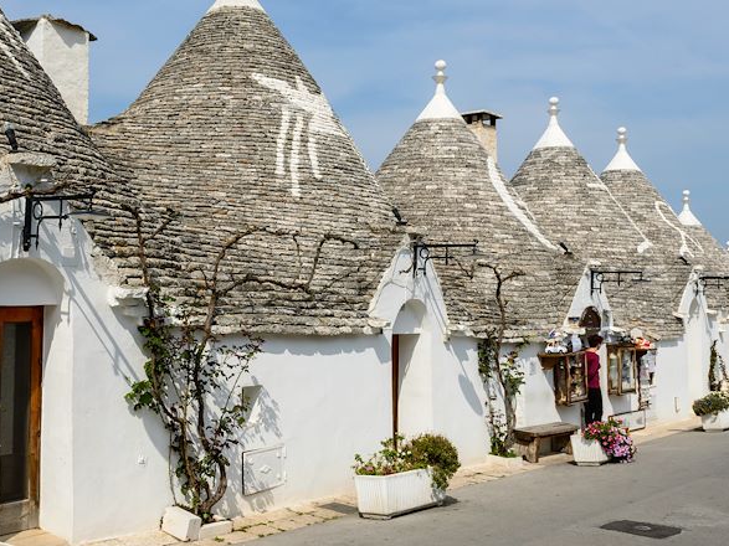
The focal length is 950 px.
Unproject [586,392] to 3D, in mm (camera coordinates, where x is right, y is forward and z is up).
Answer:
(4170, 18415, -2262)

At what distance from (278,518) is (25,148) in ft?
16.6

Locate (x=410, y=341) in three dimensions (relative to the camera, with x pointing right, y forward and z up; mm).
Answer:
(691, 14616, -1050)

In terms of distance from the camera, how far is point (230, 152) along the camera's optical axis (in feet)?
48.3

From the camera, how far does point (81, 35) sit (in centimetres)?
1531

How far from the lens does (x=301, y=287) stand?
12.0 meters

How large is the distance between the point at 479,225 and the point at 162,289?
9.66 metres

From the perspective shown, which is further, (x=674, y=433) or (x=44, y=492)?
(x=674, y=433)

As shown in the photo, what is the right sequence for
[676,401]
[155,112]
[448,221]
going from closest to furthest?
1. [155,112]
2. [448,221]
3. [676,401]

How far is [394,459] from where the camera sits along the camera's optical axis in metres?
11.4

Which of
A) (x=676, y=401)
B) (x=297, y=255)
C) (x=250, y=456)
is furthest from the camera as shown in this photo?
(x=676, y=401)

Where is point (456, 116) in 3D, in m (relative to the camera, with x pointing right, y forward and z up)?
(1.95, 20.59, 3.36)

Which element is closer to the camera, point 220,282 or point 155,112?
point 220,282

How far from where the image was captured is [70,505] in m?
8.94

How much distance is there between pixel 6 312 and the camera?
898 centimetres

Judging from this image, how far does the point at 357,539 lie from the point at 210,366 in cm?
245

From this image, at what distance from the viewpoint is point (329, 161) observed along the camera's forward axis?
15.5m

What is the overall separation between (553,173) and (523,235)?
5583mm

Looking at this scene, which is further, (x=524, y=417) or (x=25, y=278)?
(x=524, y=417)

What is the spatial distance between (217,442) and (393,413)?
467 cm

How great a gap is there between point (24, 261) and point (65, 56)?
7.34 metres

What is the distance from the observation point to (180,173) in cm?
1391

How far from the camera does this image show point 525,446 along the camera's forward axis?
1614cm
